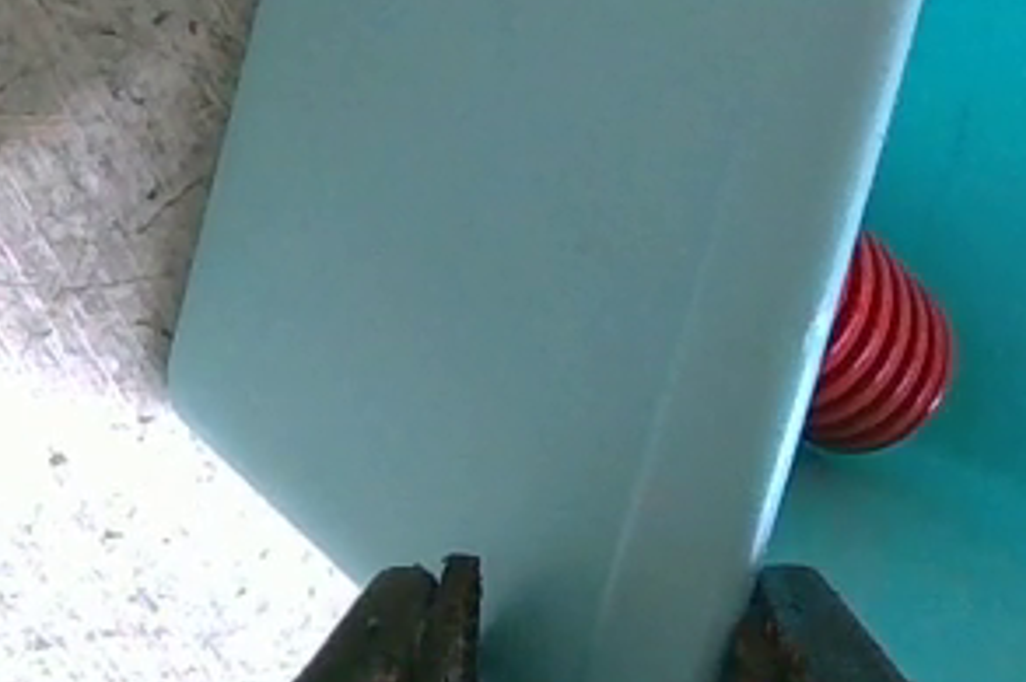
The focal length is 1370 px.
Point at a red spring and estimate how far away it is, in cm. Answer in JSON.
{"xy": [887, 365], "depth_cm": 18.1}
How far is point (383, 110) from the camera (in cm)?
11.7
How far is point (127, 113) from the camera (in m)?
0.13
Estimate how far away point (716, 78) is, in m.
0.09
